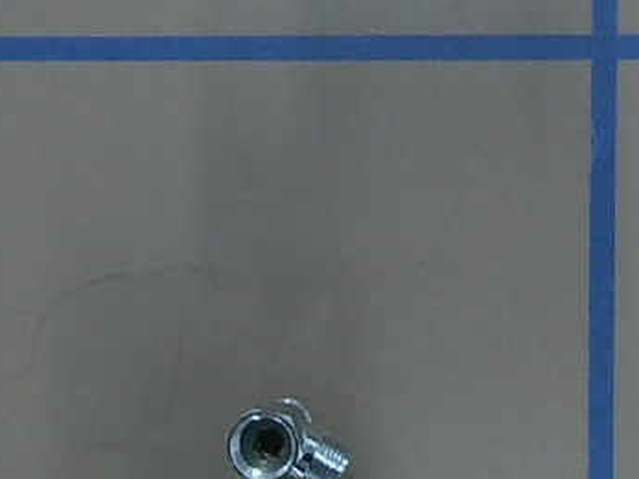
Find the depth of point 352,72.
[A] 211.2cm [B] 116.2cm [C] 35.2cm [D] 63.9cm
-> [C] 35.2cm
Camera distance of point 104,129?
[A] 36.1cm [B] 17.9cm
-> [A] 36.1cm
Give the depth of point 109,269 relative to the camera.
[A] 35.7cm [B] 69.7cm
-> [A] 35.7cm
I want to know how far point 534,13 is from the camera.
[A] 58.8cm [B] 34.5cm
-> [B] 34.5cm
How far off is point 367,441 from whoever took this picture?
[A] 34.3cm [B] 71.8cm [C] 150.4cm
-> [A] 34.3cm
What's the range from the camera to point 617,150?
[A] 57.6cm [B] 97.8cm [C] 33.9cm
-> [C] 33.9cm
